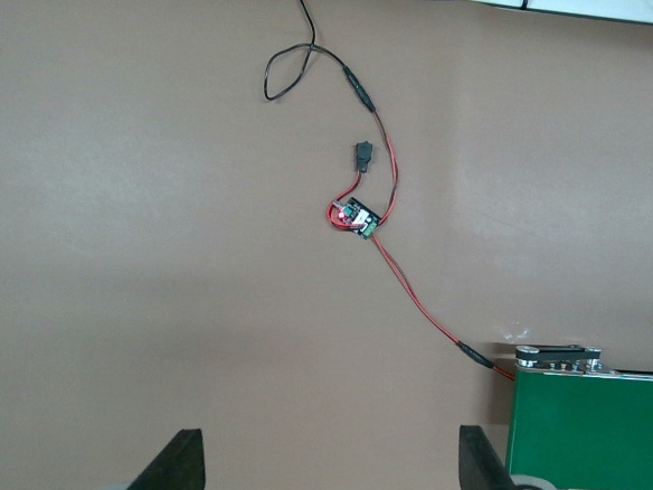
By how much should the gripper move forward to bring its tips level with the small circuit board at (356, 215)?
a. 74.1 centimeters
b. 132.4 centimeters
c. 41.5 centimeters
c. 41.5 centimeters
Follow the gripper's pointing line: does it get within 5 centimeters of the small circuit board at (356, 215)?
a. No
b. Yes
a. No
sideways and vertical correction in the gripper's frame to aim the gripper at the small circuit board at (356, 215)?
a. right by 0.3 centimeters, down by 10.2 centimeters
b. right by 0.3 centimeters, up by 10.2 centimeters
b. right by 0.3 centimeters, up by 10.2 centimeters
